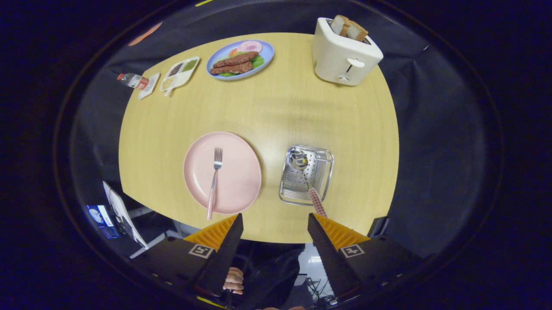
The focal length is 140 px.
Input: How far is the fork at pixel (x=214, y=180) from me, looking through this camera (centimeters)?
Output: 29.6
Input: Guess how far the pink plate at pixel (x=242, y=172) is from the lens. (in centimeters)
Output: 29.9
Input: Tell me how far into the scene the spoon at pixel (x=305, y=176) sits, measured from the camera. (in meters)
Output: 0.297
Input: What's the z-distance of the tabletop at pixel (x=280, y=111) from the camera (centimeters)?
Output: 29.9
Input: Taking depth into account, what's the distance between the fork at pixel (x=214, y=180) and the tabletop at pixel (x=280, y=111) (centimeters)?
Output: 23.9
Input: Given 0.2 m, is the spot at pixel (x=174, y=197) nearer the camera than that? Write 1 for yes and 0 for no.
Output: 0
